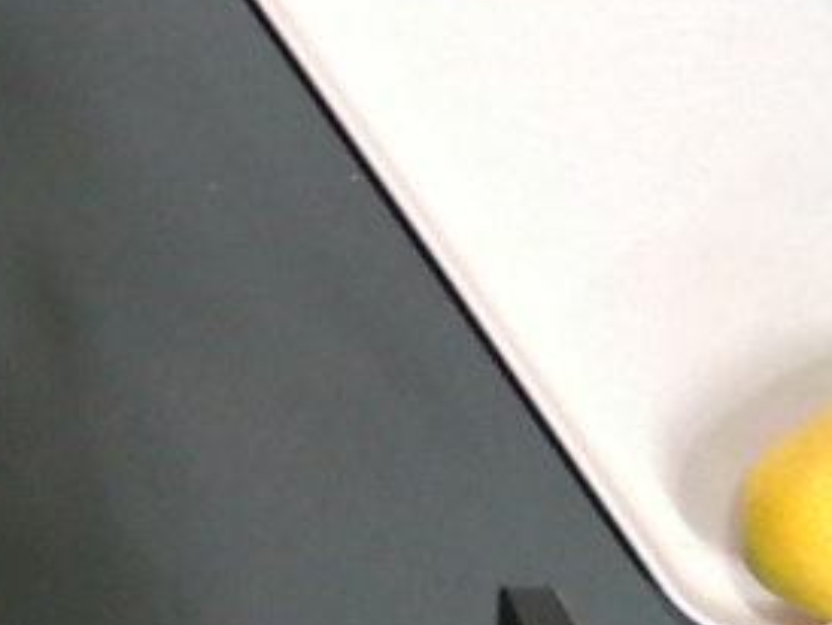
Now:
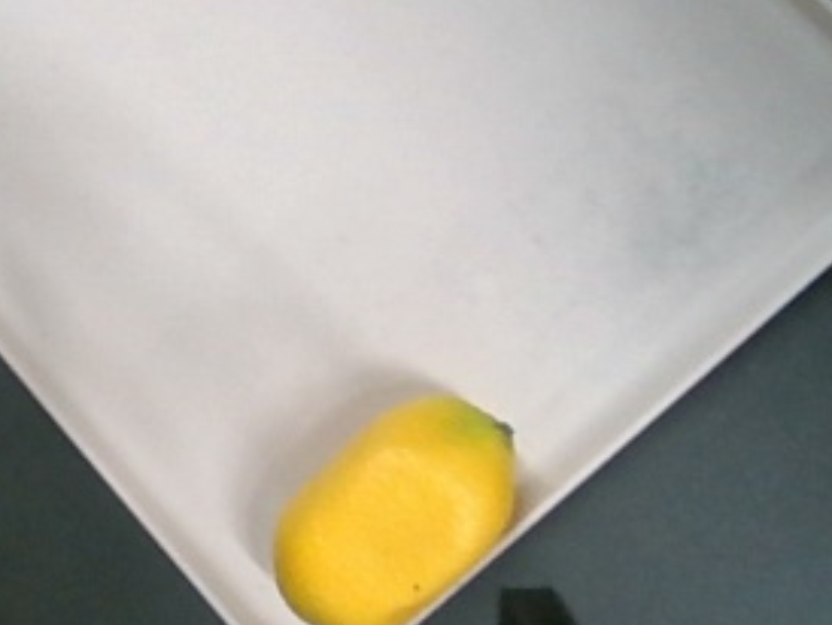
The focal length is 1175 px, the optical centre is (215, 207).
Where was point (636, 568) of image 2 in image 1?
out of view
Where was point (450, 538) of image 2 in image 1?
out of view
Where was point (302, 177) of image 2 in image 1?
[793, 117]
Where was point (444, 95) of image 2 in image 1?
out of view
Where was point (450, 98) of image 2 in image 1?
out of view
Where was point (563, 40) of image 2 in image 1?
out of view
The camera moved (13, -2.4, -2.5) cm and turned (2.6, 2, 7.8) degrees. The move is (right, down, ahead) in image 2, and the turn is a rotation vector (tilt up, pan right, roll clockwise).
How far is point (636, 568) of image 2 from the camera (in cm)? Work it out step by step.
Same point in image 1: out of view, so can't triangulate
Estimated depth ≈ 36.4 cm
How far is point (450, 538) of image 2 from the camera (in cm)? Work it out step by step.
Same point in image 1: out of view, so can't triangulate
Estimated depth ≈ 33.0 cm
